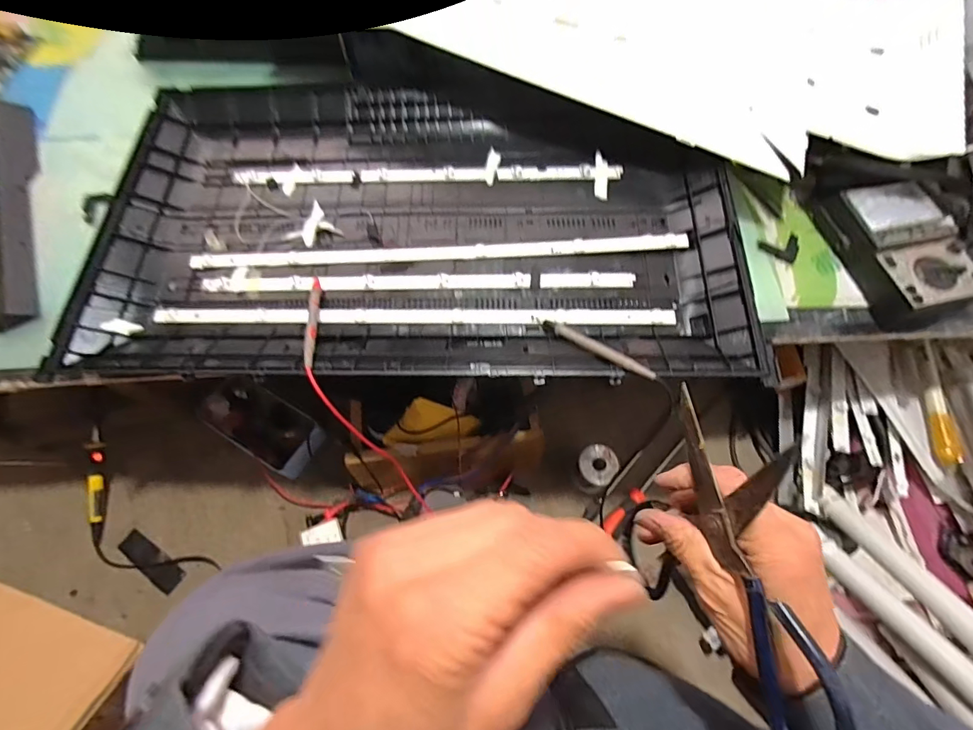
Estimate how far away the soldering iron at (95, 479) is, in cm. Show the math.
Edges: (96, 424), (98, 547)
True size across the view ≈ 18.5 cm
Apparent size = sqrt((98 - 96)^2 + (547 - 424)^2) = 123 px
Focal length ≈ 460 px
Depth = focal length * true size / apparent size = 460 * 18.5 / 123 = 69.2 cm
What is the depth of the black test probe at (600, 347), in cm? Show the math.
Edges: (542, 321), (659, 380)
True size across the view ≈ 13.2 cm
Apparent size = sqrt((659 - 542)^2 + (380 - 321)^2) = 131 px
Depth = focal length * true size / apparent size = 460 * 13.2 / 131 = 46.4 cm
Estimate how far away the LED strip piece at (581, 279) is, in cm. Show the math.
Edges: (539, 280), (636, 280)
True size across the view ≈ 11.1 cm
Apparent size = 636 - 539 = 97 px
Depth = focal length * true size / apparent size = 460 * 11.1 / 97 = 52.6 cm
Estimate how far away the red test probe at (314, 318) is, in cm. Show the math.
Edges: (317, 277), (307, 370)
True size across the view ≈ 10.0 cm
Apparent size = sqrt((317 - 307)^2 + (370 - 277)^2) = 94 px
Depth = focal length * true size / apparent size = 460 * 10.0 / 94 = 48.9 cm
